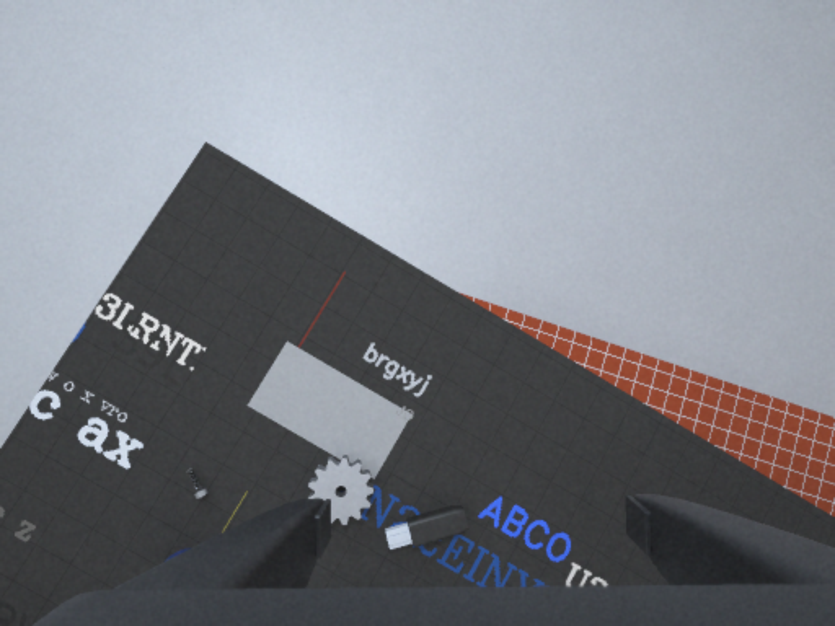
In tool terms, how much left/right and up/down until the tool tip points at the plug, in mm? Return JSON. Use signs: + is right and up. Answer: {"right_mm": -15, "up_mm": -78}
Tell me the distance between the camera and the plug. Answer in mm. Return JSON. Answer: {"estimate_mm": 373}
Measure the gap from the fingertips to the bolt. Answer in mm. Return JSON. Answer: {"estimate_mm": 274}
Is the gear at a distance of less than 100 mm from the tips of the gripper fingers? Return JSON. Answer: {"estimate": false}
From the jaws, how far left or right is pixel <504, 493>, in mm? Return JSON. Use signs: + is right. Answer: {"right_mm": 36}
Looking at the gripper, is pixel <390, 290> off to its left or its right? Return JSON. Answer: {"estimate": "left"}
